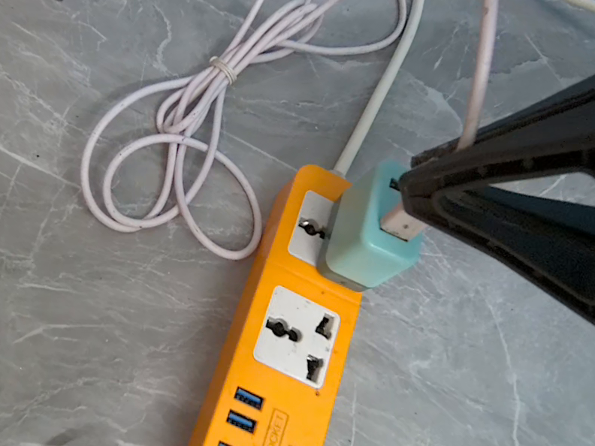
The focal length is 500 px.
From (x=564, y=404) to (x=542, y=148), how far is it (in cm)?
20.3

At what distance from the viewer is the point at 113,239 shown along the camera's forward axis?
23.8 cm

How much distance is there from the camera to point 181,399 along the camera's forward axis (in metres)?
0.23

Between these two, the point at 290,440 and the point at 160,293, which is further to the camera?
the point at 160,293

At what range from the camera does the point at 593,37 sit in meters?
0.42

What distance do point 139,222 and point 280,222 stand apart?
0.07m

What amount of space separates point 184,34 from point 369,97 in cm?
11.8

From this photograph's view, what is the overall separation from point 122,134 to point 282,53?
108 mm

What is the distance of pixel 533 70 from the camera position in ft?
1.26

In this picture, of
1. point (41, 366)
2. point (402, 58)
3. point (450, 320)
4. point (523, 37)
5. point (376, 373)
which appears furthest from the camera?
point (523, 37)

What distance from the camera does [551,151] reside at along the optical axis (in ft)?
0.49

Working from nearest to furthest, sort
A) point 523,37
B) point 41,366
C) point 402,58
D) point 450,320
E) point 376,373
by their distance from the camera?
1. point 41,366
2. point 376,373
3. point 450,320
4. point 402,58
5. point 523,37

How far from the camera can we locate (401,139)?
32.4 cm

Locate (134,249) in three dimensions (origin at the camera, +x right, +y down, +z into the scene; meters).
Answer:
(-0.082, 0.013, 0.240)

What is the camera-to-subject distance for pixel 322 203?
10.02 inches

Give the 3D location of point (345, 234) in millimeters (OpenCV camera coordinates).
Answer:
(19, 5, 228)

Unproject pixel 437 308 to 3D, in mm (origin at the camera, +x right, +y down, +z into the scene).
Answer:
(74, 45, 293)

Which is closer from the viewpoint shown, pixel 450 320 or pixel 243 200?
pixel 243 200

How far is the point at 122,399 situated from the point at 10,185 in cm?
11.0

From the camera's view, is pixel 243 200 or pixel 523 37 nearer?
pixel 243 200

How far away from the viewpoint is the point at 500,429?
11.15 inches

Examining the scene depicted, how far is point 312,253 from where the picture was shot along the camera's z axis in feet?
0.80

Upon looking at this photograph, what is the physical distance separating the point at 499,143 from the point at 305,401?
0.400ft
